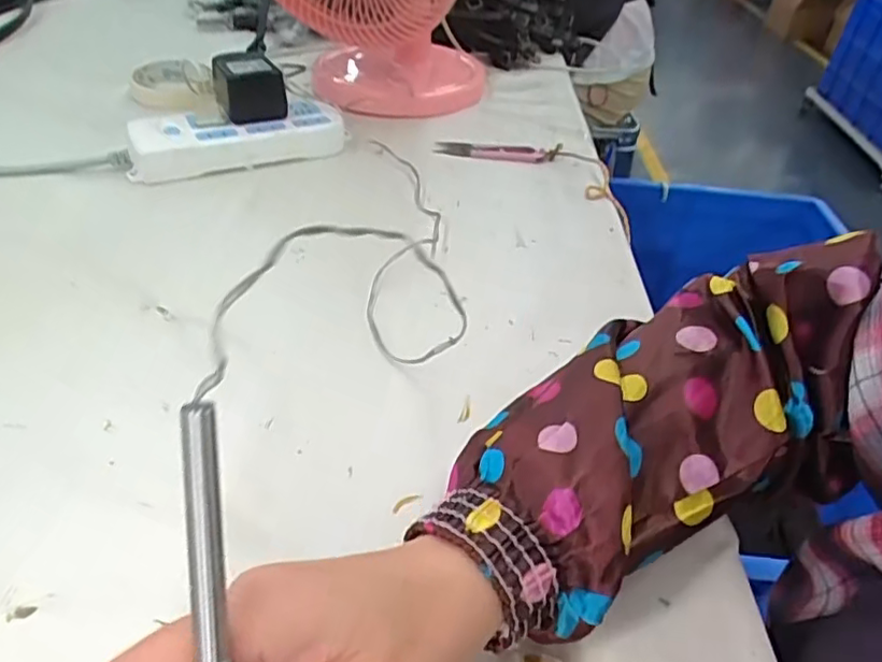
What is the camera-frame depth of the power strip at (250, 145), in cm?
57.9
